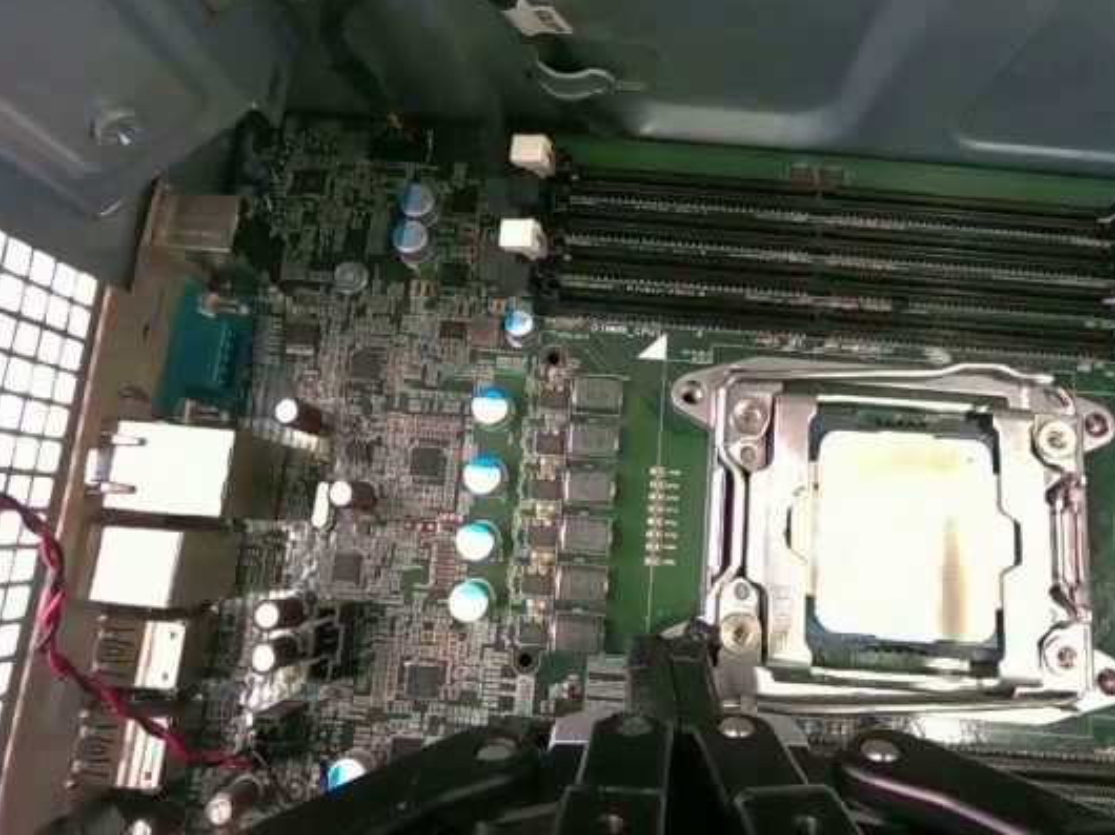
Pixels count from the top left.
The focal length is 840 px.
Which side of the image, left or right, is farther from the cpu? Left
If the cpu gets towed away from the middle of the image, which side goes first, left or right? Right
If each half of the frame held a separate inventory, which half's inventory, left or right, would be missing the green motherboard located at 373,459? Right
